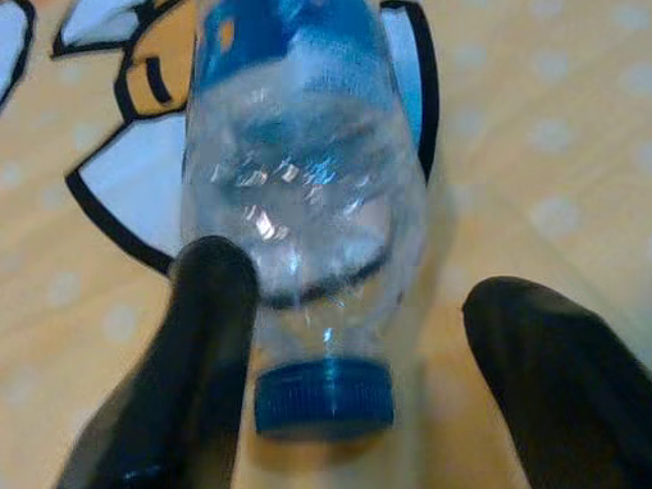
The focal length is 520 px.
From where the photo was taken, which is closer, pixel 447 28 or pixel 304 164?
pixel 304 164

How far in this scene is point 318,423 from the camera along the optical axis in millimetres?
106

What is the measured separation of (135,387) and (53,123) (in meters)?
0.185

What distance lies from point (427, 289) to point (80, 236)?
116 mm

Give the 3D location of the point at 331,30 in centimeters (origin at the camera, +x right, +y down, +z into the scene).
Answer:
(0.1, -5.4, 13.1)

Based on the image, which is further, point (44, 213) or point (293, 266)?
point (44, 213)

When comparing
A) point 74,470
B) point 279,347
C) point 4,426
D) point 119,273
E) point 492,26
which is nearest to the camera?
point 74,470

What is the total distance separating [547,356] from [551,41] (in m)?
0.134

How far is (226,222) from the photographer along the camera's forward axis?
12.2cm

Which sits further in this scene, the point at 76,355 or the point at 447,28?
the point at 447,28

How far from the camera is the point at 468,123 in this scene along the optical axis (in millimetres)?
162

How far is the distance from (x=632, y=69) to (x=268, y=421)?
148 millimetres

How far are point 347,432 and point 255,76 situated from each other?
85 millimetres

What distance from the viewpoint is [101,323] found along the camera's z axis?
0.153 metres

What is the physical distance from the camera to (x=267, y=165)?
0.121 meters

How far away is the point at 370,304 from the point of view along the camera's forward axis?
11.7 centimetres

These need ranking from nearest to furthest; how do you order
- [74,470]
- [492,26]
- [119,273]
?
[74,470]
[119,273]
[492,26]

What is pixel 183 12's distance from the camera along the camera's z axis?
0.236 m

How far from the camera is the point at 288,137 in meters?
0.120

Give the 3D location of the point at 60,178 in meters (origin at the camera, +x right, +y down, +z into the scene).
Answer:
(-0.098, -0.024, 0.194)

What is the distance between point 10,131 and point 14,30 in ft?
0.289

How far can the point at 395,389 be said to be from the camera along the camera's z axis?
123mm

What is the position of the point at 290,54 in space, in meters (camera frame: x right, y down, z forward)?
(-0.009, -0.046, 0.126)
